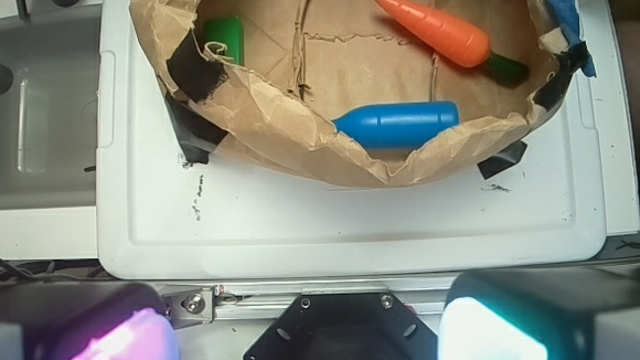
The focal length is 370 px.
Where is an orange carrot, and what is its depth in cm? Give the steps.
Pixel: (458, 39)
Opposite edges: (423, 40), (441, 11)
Size in pixels = sqrt((441 - 423)^2 + (40 - 11)^2) = 34 px
True size: about 2.5 cm
Distance = focal length * true size / size in pixels = 370 * 2.5 / 34 = 27.2 cm
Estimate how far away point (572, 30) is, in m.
0.183
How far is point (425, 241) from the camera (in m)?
0.280
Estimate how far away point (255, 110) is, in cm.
17.3
